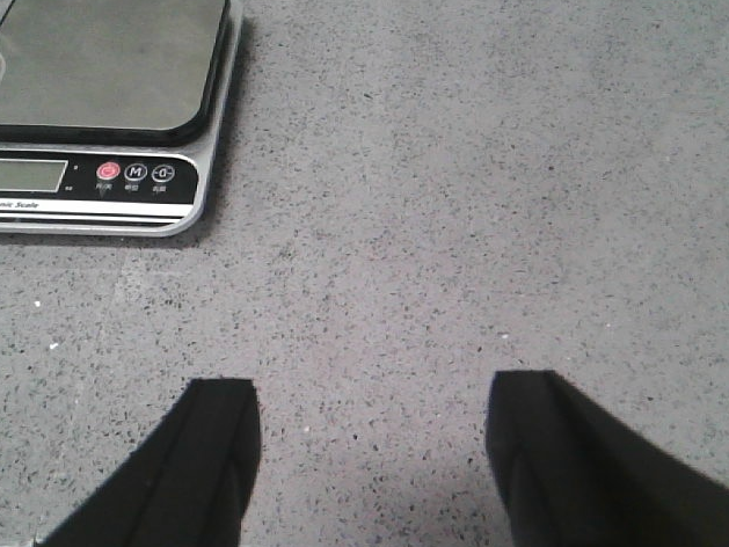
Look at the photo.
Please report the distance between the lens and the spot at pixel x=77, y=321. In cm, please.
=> It's about 28.5 centimeters away.
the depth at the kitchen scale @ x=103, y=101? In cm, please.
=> 31.7 centimeters from the camera.
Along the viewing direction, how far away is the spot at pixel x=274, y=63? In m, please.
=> That's 0.391 meters.
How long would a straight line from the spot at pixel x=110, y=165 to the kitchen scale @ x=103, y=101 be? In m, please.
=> About 0.038 meters.
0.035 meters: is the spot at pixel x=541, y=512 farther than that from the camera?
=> Yes.
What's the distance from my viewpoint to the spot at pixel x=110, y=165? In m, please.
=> Estimated at 0.310 meters.
